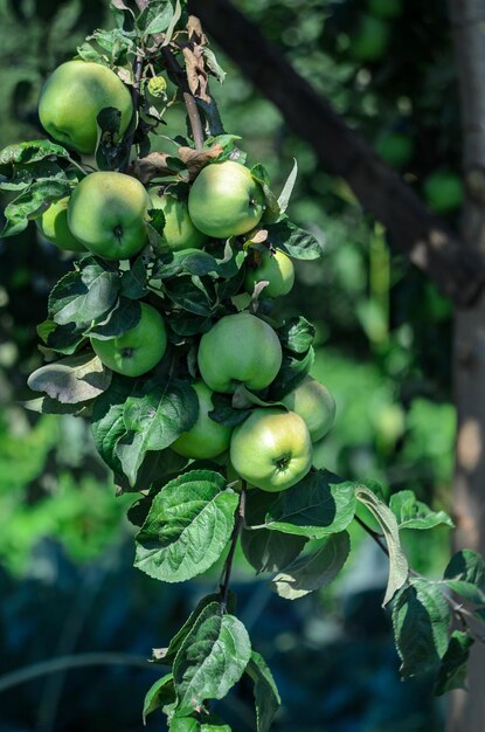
**Determine whether the curled leaf seen at <71, 379> is located at a distance greater than 900mm from the camera.
[A] Yes
[B] No**
[A]

**If you stretched a string from the green leaf seen at <390, 539> straight to the apple cluster seen at <188, 228>, how long would it be?
[A] 283mm
[B] 168mm
[C] 99mm
[D] 478mm**
[A]

**What's the distance to the green apple seen at <82, 103> from the camera position?
[A] 1752mm
[B] 2646mm
[C] 1160mm**
[C]

**Tell me the distance from the viewpoint to the apple cluster.
[A] 660mm
[B] 2137mm
[C] 1187mm**
[C]

**Depth to the green leaf seen at <390, 539>, please.
[A] 575mm
[B] 132mm
[C] 1200mm
[D] 276mm**
[C]

**Find the distance between the dried brown leaf seen at <196, 71> and the camera.
[A] 356mm
[B] 192mm
[C] 1222mm
[D] 660mm**
[C]

**Estimate how far from the lens the spot at pixel <122, 64> is.
[A] 1217mm
[B] 1930mm**
[A]

